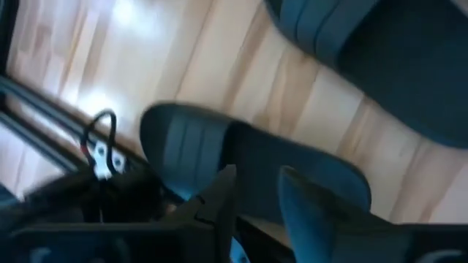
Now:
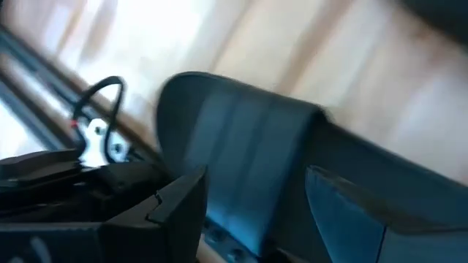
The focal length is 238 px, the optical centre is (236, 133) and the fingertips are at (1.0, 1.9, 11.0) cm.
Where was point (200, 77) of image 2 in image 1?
[166, 107]
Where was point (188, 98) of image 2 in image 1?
[160, 121]
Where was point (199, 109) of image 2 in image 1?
[168, 128]
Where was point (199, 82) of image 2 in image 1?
[166, 110]
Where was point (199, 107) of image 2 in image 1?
[168, 126]
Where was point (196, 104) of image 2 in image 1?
[166, 125]
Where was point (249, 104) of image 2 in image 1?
[194, 123]
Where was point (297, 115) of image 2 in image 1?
[220, 127]
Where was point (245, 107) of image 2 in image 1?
[192, 126]
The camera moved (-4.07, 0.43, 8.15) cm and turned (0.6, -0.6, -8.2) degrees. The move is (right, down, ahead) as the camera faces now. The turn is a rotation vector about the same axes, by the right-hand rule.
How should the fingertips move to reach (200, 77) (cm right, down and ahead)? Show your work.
Same point in image 1: (166, 107)
Lens distortion: small
With the camera's turn undone = (166, 107) rotated by (-0.6, 0.6, 8.2) degrees = (173, 100)
Parallax in x = 173 - 200 = -27 px
Pixels from centre = 173 - 236 = -63 px
Depth = (focal length * move right - pixels from centre * move ahead) / parallax = (238 * (-4.07) - (-63) * 8.15) / (-27) = (-968.66 - (-513.45)) / (-27) = -455.21 / (-27) = 16.9 cm
Right of the camera = (x - centre x) * depth / focal length = (200 - 236) * 16.9 / 238 = -2.6 cm
Down from the camera = (y - centre y) * depth / focal length = (77 - 133) * 16.9 / 238 = -4.0 cm
Offset = (right, down, depth) - fingertips = (-2.6, -4.0, 16.9) - (1.0, 1.9, 11.0) = (-3.6, -5.9, 5.9) cm
Would the fingertips close on that exact spot? no
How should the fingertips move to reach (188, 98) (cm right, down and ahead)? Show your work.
Same point in image 1: (160, 121)
Lens distortion: small
With the camera's turn undone = (160, 121) rotated by (-0.6, 0.6, 8.2) degrees = (165, 113)
Parallax in x = 165 - 188 = -23 px
Pixels from centre = 165 - 236 = -71 px
Depth = (focal length * move right - pixels from centre * move ahead) / parallax = (238 * (-4.07) - (-71) * 8.15) / (-23) = (-968.66 - (-578.65)) / (-23) = -390.01 / (-23) = 17.0 cm
Right of the camera = (x - centre x) * depth / focal length = (188 - 236) * 17.0 / 238 = -3.4 cm
Down from the camera = (y - centre y) * depth / focal length = (98 - 133) * 17.0 / 238 = -2.5 cm
Offset = (right, down, depth) - fingertips = (-3.4, -2.5, 17.0) - (1.0, 1.9, 11.0) = (-4.4, -4.4, 6.0) cm
Would the fingertips close on that exact spot? no
